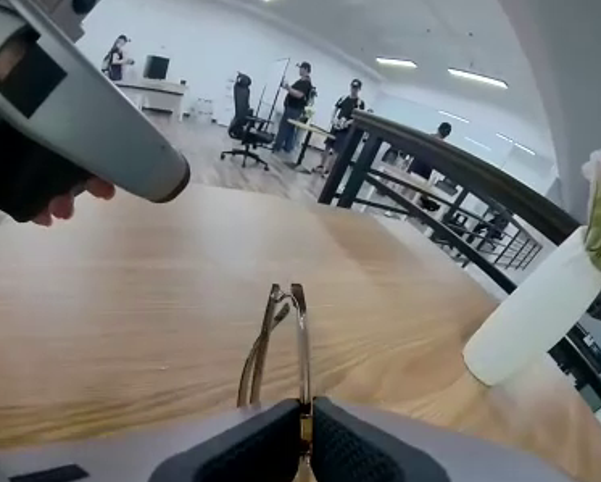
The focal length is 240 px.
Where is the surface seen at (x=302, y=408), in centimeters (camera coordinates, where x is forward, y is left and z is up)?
(9.3, 0.0, -7.4)

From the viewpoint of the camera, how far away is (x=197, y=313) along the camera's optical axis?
0.568 ft

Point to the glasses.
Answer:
(300,344)

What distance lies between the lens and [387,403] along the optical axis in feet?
0.51

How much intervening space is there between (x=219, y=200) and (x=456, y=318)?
0.39 m

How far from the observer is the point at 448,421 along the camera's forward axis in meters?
0.15

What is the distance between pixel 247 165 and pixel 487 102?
437.2 centimetres

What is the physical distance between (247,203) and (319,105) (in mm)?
5973

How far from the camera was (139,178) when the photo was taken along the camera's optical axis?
8.5 centimetres

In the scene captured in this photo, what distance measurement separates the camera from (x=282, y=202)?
17.02 inches

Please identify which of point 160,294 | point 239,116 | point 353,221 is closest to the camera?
point 160,294

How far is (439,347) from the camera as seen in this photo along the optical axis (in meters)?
0.24

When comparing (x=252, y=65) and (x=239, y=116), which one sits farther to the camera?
(x=252, y=65)

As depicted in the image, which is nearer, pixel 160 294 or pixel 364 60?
pixel 160 294

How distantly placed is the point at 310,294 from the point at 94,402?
196 mm

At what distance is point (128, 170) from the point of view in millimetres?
81

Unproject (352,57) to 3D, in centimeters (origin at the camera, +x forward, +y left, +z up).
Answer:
(497.0, -112.8, 422.8)

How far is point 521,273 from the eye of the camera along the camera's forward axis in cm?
372.1
